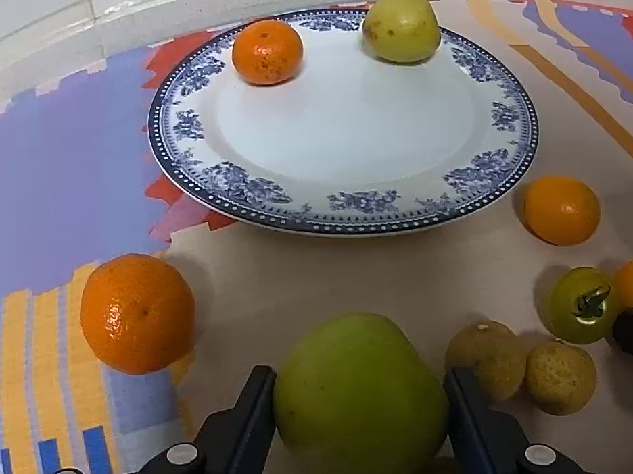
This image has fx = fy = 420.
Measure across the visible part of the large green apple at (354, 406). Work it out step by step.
Physical span ≈ 3.9 cm
Endpoints: (291, 452), (421, 359)
Span in pixels = √((421 − 291)² + (452 − 359)²) = 160 px
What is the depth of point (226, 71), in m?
0.22
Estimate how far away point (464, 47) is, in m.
0.25
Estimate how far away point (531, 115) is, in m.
0.21
